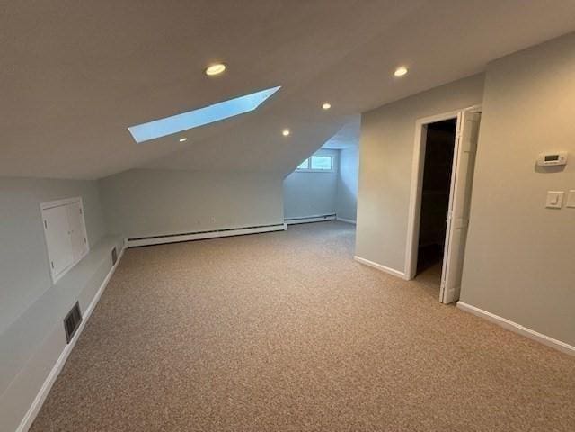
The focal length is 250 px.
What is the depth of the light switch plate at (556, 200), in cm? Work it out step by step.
Opposite edges: (546, 199), (563, 199)
Real size ≈ 13.4 cm
Apparent size = 563 − 546 = 17 px
Distance = focal length × real size / apparent size = 250 × 13.4 / 17 = 197.1 cm
